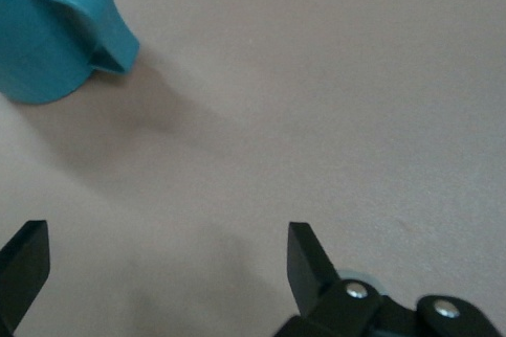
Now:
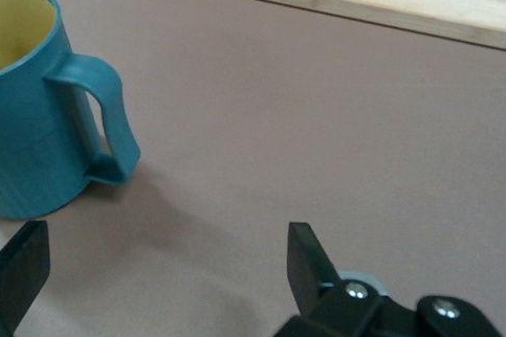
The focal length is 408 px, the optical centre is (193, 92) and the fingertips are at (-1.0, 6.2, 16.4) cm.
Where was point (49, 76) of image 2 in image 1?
out of view
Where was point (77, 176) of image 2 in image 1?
[81, 66]
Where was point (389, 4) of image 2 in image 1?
out of view
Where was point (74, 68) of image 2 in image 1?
out of view
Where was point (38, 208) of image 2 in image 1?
[50, 96]
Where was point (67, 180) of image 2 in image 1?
[72, 72]
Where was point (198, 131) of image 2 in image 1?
[199, 11]
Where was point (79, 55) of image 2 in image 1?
out of view
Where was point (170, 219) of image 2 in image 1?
[171, 104]
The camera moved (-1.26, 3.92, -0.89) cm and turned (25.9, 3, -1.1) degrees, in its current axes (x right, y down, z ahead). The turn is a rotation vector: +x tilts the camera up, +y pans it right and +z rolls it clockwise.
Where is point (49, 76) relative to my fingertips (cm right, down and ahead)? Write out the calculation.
Match in image 1: out of view, so can't triangulate
Depth by eye ≈ 16.9 cm
Right of the camera = (x − centre x) × depth ÷ focal length = (49 − 193) × 16.9 ÷ 408 = -6.0 cm
Down from the camera = (y − centre y) × depth ÷ focal length = (76 − 92) × 16.9 ÷ 408 = -0.7 cm
From the fingertips = (right, down, depth) − fingertips = (-6.0, -0.7, 16.9) − (-1.0, 6.2, 16.4) = (-5.0, -6.9, 0.5) cm
Would the fingertips close on that exact spot? no
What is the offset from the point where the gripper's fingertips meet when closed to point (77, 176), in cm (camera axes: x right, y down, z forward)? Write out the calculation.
Match in image 1: (81, 66)
Lens distortion: small
Corrected for the turn = (81, 66) rotated by (-25.9, -3, 1.1) degrees = (46, 257)
Shift in y = 257 − 176 = 81 px
Pixels from centre = 257 − 92 = 165 px
Depth = (focal length × move down − pixels from centre × move ahead) ÷ shift = (408 × 3.92 − 165 × (-0.89)) ÷ 81 = (1599.36 − (-146.85)) ÷ 81 = 1746.21 ÷ 81 = 21.6 cm
Right of the camera = (x − centre x) × depth ÷ focal length = (77 − 193) × 21.6 ÷ 408 = -6.1 cm
Down from the camera = (y − centre y) × depth ÷ focal length = (176 − 92) × 21.6 ÷ 408 = 4.4 cm
From the fingertips = (right, down, depth) − fingertips = (-6.1, 4.4, 21.6) − (-1.0, 6.2, 16.4) = (-5.1, -1.8, 5.2) cm
Would the fingertips close on that exact spot? no
